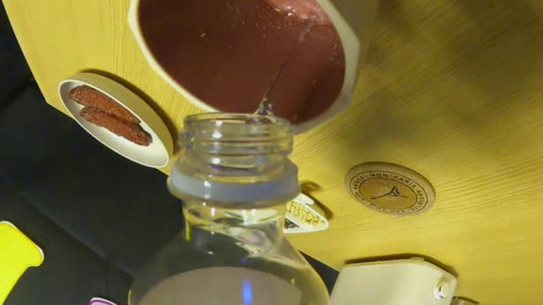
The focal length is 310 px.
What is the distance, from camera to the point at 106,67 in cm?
32.5

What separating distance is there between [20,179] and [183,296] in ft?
2.56

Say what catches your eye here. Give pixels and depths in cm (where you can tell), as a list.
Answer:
- round coaster (389, 189): 29.9 cm
- wooden bench (515, 74)
- cup (251, 26)
- white box (393, 304): 33.7 cm
- small dish (113, 119): 39.4 cm

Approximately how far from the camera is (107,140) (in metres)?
0.47

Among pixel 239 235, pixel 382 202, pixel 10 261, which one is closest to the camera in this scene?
pixel 239 235

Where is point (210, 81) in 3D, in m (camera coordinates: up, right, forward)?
(0.035, -0.025, 0.127)

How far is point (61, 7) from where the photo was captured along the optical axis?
23.8cm

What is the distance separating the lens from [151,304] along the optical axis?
2.88 inches

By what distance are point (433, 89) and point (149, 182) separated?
628 millimetres

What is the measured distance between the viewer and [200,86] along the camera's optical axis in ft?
0.41

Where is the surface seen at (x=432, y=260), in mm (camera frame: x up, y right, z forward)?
(-178, 255, 405)

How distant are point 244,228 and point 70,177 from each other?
0.71 metres

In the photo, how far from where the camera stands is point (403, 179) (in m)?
0.27

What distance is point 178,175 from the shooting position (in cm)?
7.7

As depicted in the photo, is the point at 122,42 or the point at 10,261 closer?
the point at 122,42

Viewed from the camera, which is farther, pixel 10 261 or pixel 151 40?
pixel 10 261

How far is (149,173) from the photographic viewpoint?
0.67m

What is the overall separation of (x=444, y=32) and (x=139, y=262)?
2.208 feet
